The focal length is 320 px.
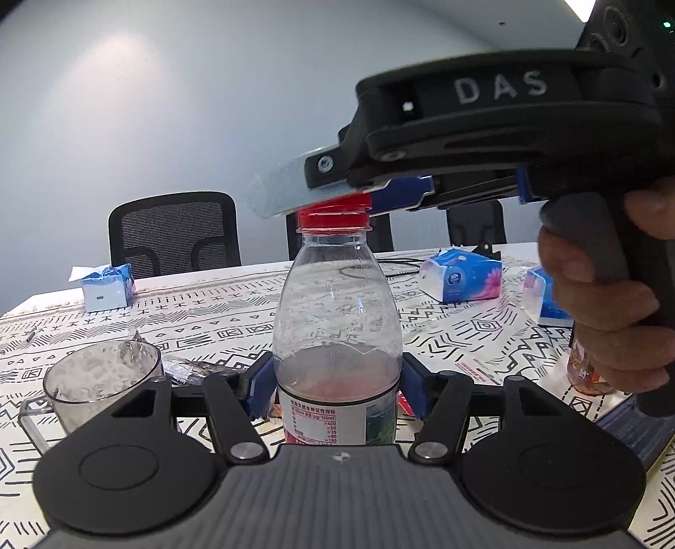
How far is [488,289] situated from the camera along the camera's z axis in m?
0.395

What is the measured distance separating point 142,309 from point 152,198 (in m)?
0.585

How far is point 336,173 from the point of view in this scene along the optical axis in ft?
0.296

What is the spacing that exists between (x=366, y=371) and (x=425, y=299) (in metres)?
0.333

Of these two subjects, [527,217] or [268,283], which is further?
[527,217]

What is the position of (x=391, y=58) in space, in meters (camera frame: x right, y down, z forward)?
(0.353, -1.634, 1.760)

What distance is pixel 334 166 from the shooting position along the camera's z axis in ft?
0.294

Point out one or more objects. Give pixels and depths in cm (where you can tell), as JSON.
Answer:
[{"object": "clear plastic bottle", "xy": [338, 321]}, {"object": "red cap", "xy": [333, 218], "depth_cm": 11.1}, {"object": "clear measuring cup", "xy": [101, 387]}, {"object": "small bottle", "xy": [587, 372]}]

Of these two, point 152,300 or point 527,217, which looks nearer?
point 152,300

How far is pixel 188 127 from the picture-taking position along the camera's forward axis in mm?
1383

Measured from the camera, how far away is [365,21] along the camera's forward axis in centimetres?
163.3

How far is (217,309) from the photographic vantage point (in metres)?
0.408

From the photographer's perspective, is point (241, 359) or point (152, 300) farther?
point (152, 300)

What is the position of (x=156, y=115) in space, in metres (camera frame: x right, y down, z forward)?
(-1.007, -0.940, 1.286)

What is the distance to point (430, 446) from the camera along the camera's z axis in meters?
0.063

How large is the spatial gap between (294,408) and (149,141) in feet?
5.805

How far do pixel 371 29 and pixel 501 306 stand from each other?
7.470 ft

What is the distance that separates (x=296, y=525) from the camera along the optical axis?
0.133 ft
